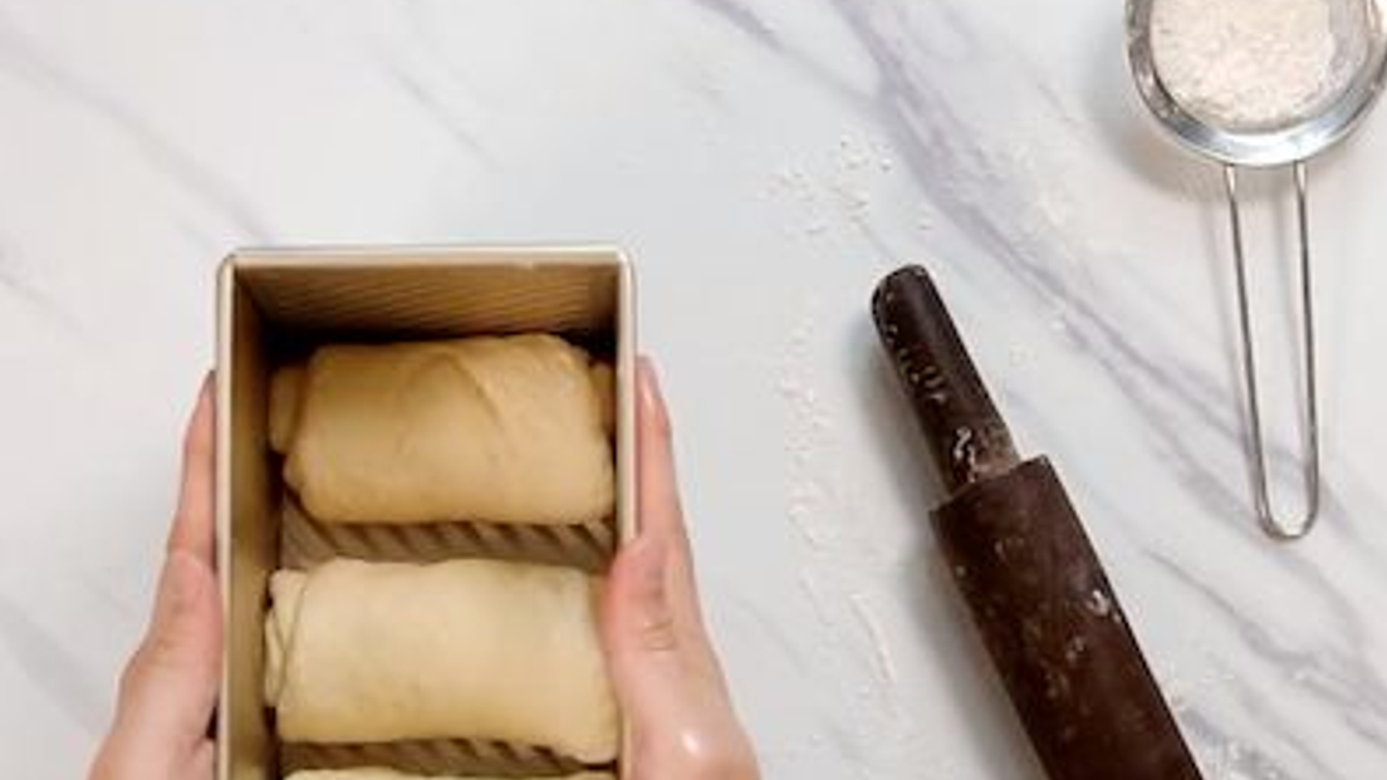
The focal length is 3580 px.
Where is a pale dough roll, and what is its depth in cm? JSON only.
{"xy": [441, 655], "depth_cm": 107.1}
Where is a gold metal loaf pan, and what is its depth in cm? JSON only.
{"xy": [263, 538], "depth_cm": 109.4}
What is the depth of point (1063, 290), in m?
1.245
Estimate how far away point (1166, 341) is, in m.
1.245
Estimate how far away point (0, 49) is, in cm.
125.4
